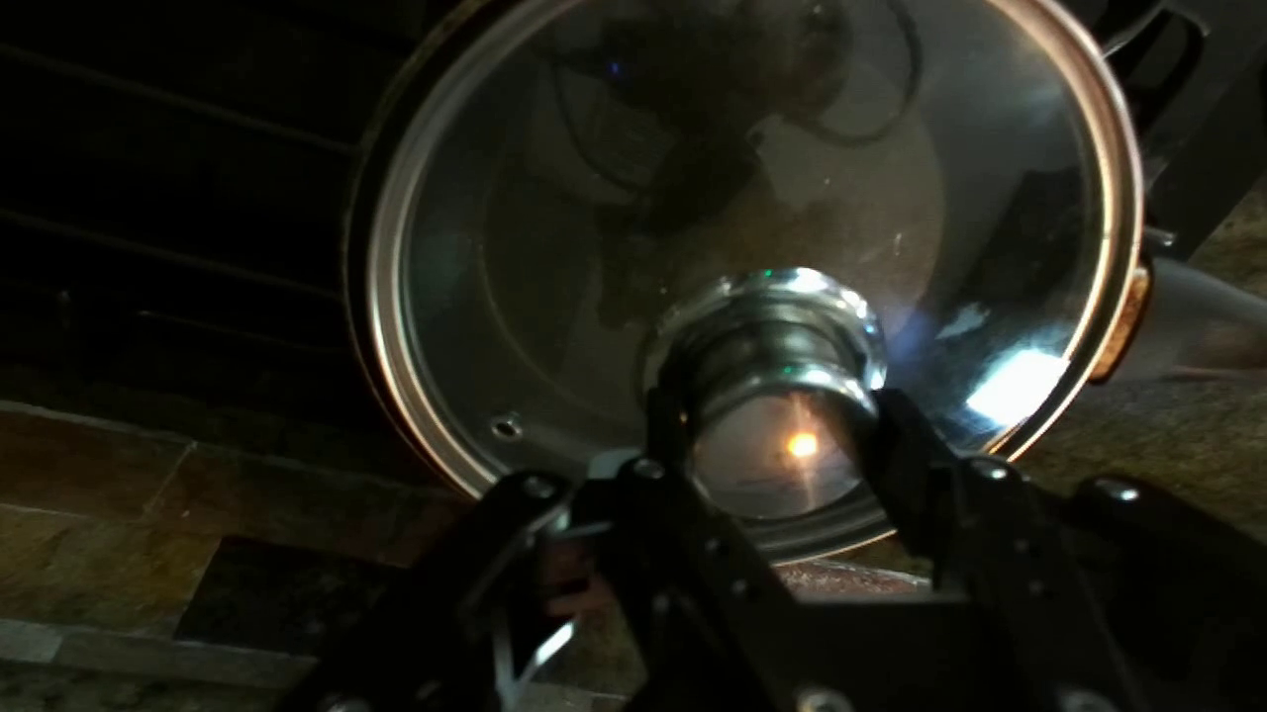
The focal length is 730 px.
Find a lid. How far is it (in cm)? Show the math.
Location: (639, 146)
Opposite edges: (368, 255), (1139, 201)
Size in pixels = √((1139 − 368)² + (255 − 201)²) = 773 px
Actual size ≈ 17.9 cm
Depth = focal length × actual size ÷ size in pixels = 730 × 17.9 ÷ 773 = 16.9 cm
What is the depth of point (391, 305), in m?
0.173
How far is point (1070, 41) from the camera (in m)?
0.148
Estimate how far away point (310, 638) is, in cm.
29.2
